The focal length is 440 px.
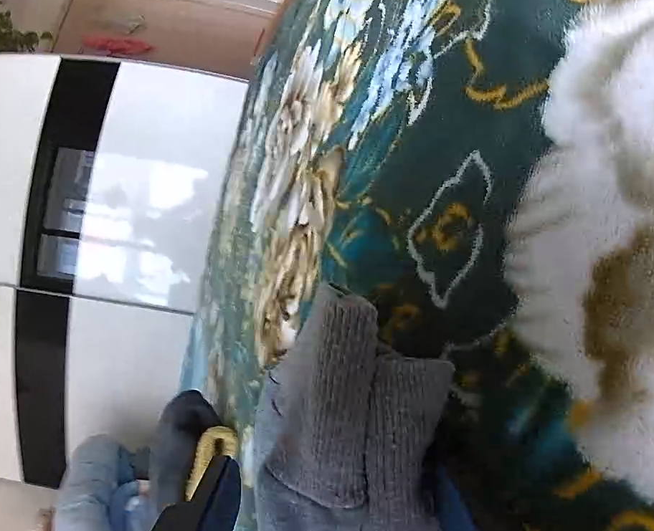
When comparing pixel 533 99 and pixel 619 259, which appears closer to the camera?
pixel 619 259

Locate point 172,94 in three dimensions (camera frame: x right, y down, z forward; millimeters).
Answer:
(-637, -743, 1683)

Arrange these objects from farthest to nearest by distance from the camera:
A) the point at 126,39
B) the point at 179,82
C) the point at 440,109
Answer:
the point at 126,39 > the point at 179,82 > the point at 440,109

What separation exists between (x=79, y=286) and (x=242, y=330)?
1521mm

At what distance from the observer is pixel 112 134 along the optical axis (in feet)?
5.370

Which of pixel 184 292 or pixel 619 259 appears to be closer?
pixel 619 259

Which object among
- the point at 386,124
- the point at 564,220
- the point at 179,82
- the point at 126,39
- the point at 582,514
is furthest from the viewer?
the point at 126,39

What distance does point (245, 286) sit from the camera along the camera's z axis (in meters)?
0.536

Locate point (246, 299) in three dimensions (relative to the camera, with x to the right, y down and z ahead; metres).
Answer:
(-0.094, 0.038, 0.508)

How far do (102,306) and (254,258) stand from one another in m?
1.496

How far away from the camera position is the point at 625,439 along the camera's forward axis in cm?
6.9

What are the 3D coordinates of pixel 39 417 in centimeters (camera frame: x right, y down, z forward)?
(-136.6, 64.6, 166.1)

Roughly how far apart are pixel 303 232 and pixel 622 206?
0.867 feet

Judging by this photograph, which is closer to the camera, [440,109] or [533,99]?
[533,99]

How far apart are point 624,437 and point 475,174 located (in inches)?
3.87

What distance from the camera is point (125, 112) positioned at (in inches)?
64.51

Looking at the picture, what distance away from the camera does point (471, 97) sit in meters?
0.153

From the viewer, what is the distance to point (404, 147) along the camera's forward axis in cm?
20.2

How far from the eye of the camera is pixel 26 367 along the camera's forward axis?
1621 mm

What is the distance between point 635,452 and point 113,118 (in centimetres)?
194.8

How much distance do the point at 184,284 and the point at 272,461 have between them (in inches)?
71.11

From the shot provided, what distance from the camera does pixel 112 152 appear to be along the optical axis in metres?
1.648

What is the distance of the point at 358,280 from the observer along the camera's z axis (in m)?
0.217
